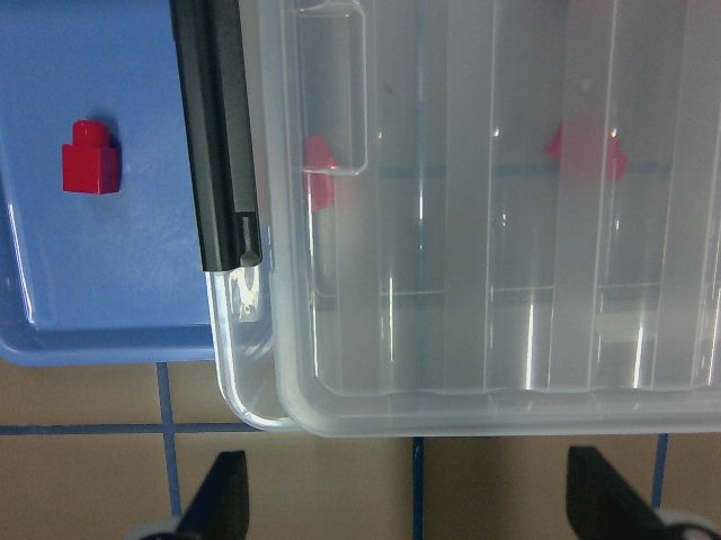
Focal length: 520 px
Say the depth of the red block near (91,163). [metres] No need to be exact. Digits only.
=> 0.42
